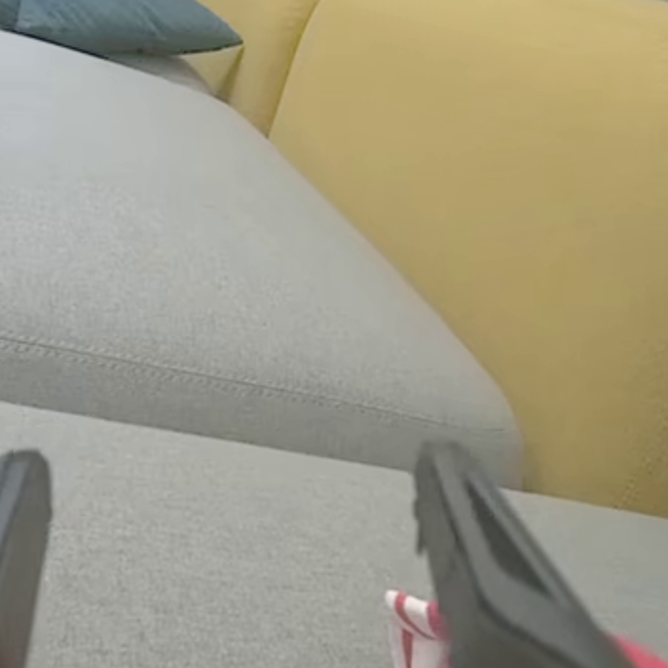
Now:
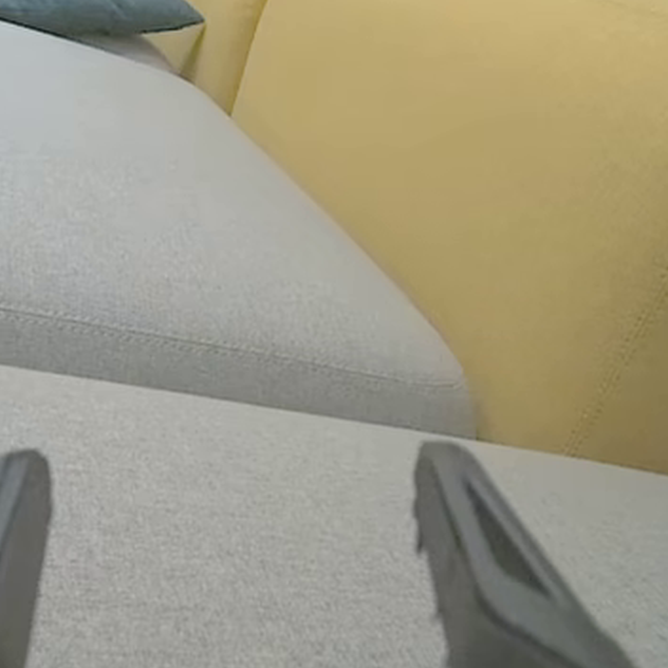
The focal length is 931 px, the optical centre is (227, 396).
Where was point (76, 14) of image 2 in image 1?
[114, 34]
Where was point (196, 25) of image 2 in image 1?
[234, 46]
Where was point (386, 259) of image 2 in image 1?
[430, 291]
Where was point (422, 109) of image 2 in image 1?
[470, 138]
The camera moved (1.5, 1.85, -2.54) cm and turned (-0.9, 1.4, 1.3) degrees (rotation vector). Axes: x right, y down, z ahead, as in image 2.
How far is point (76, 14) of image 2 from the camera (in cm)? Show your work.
In image 1: (114, 34)
Lens distortion: small
With the camera's turn undone = (114, 34) rotated by (0.9, -1.4, -1.3) degrees = (82, 19)
Shift in x = 82 - 76 = 6 px, too small to triangulate
Estimated depth: about 161.5 cm
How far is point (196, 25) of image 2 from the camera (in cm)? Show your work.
In image 1: (234, 46)
Lens distortion: small
With the camera's turn undone = (234, 46) rotated by (0.9, -1.4, -1.3) degrees = (203, 29)
Shift in x = 203 - 196 = 7 px, too small to triangulate
Estimated depth: about 181.3 cm
